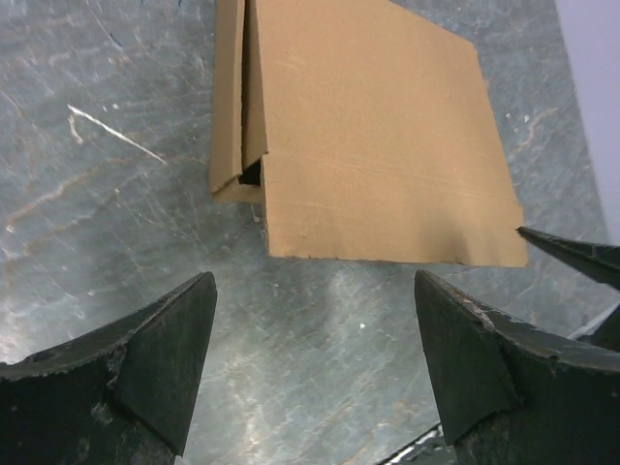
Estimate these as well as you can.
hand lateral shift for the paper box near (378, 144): Right 47 mm.
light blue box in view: N.
